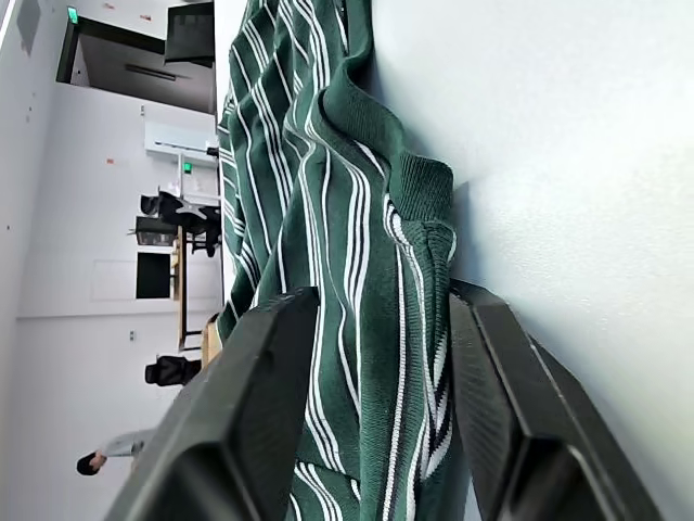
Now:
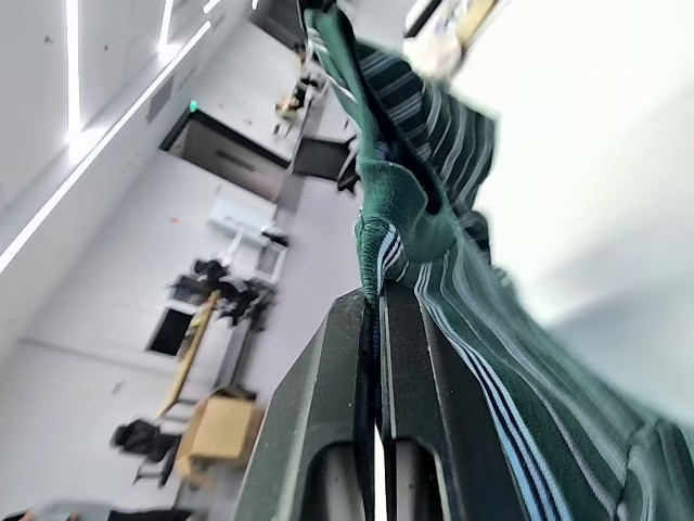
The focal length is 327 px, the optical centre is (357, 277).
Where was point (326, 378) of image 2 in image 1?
on the gripper
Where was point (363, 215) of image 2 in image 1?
moved
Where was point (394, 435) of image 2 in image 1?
on the gripper
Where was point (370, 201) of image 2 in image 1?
moved
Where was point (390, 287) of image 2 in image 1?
on the gripper
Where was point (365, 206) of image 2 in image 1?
moved
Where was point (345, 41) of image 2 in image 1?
moved
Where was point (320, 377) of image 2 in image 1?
on the gripper
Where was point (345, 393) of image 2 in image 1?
on the gripper
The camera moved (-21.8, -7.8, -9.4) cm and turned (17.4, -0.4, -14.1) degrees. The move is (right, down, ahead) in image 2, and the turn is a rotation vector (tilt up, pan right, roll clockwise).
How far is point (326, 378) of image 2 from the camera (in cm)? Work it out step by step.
In image 1: it moves with the camera, so can't triangulate
Depth by eye ≈ 6.2 cm
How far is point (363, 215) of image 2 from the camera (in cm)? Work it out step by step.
In image 1: it moved, so can't triangulate
Depth by eye ≈ 9.9 cm
